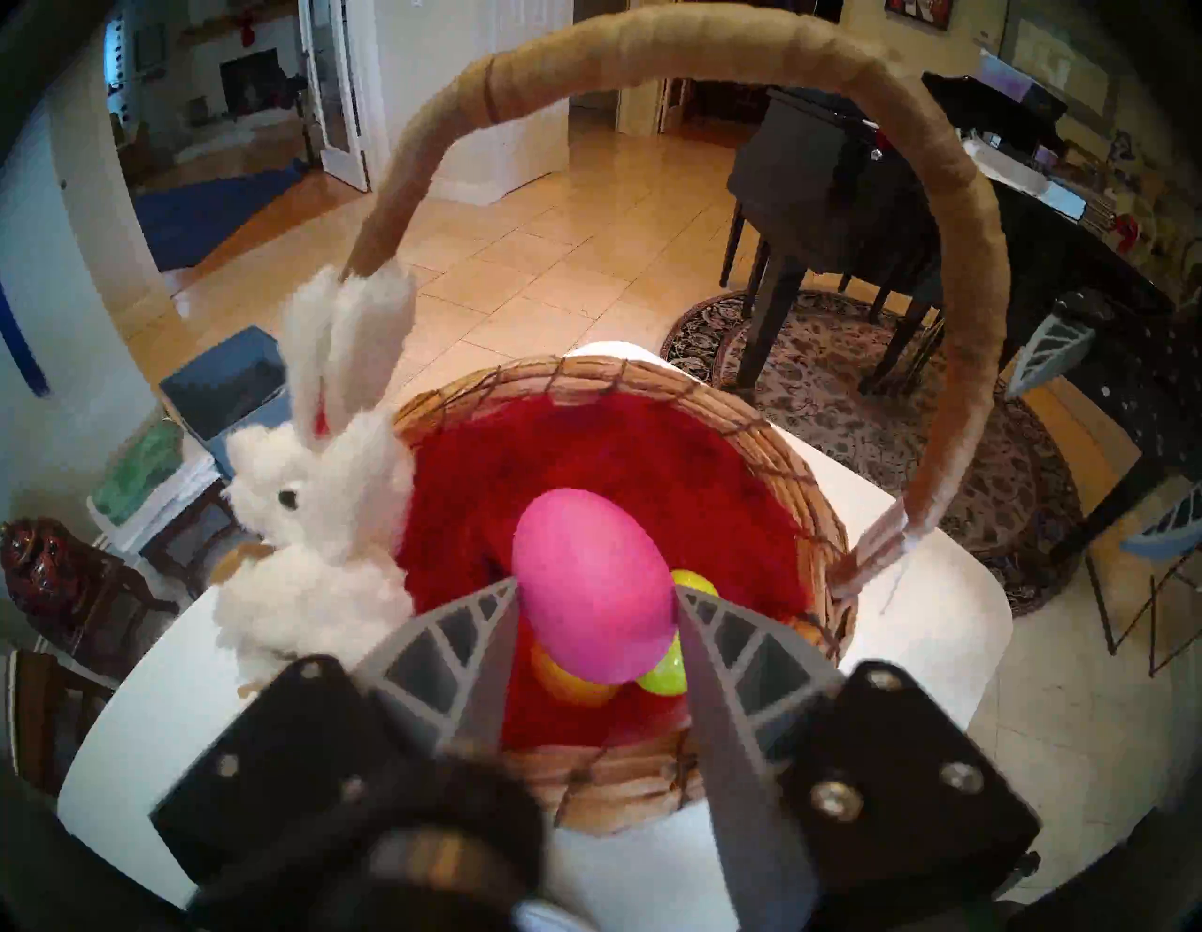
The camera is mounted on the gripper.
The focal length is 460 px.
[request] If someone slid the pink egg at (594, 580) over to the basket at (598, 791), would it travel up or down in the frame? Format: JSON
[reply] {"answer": "down"}
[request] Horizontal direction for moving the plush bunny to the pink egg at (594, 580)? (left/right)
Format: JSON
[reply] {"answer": "right"}
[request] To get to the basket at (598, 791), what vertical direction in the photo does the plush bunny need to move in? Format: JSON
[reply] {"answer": "down"}
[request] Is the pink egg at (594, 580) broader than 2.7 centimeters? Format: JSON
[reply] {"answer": true}
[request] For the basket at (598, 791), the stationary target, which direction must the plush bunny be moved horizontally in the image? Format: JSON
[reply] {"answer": "right"}
